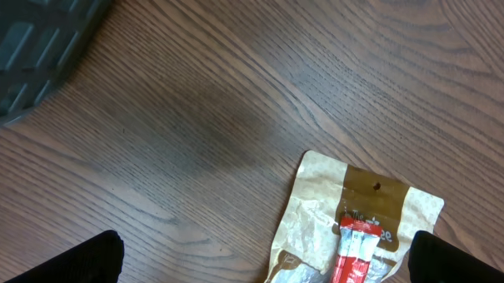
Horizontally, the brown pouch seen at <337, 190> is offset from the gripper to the right.
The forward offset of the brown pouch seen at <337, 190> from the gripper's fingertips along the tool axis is 13.8 cm.
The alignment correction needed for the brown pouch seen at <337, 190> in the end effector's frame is 7.1 cm right and 7.0 cm down.
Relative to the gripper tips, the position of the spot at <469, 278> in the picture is lower.
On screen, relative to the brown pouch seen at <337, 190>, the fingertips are lower.
